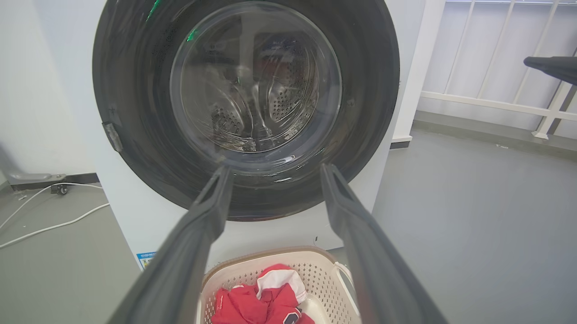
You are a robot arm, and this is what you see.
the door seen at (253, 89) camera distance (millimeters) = 423
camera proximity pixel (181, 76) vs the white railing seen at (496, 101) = pixel (181, 76)
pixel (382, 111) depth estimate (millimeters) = 413
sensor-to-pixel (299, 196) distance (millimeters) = 466
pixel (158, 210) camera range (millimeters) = 452
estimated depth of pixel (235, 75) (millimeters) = 400
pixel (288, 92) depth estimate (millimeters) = 444
